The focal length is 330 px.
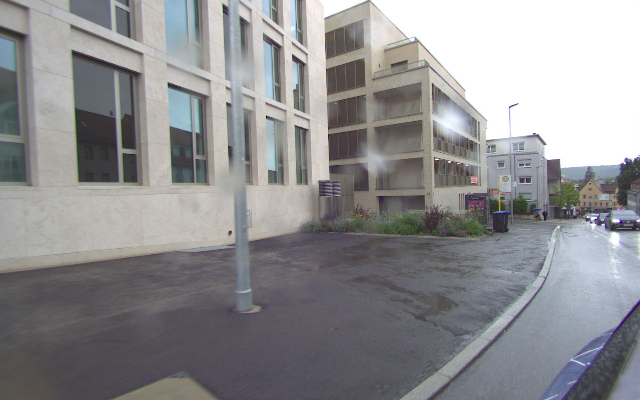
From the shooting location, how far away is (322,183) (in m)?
19.1

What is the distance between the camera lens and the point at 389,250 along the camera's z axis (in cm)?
1073

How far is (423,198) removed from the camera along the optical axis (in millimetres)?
29213

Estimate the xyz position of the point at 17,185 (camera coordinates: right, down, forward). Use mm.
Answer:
(-6465, -229, 7173)

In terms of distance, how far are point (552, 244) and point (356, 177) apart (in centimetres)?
1838

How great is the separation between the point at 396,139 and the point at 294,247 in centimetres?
2166

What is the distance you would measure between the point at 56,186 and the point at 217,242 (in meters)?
5.54

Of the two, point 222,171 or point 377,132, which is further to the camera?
point 377,132

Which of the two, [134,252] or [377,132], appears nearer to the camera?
[134,252]

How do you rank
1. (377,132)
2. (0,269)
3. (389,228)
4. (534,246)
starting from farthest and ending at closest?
(377,132) → (389,228) → (534,246) → (0,269)

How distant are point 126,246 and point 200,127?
5199mm

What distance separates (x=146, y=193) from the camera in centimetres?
968

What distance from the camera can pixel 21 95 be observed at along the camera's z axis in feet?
23.9

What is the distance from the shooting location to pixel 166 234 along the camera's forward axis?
10271mm

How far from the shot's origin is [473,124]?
3928 centimetres

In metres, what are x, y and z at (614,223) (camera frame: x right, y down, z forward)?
(22.51, 2.02, 24.95)

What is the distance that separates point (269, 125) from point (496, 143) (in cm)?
5420

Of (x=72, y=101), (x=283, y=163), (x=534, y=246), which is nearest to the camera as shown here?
(x=72, y=101)

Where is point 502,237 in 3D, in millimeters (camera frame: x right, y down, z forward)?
(8244, 1767, 14637)

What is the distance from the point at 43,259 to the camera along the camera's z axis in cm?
731

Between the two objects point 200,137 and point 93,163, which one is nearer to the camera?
point 93,163

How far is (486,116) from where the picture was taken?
46.9m

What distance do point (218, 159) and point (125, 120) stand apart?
3494 mm
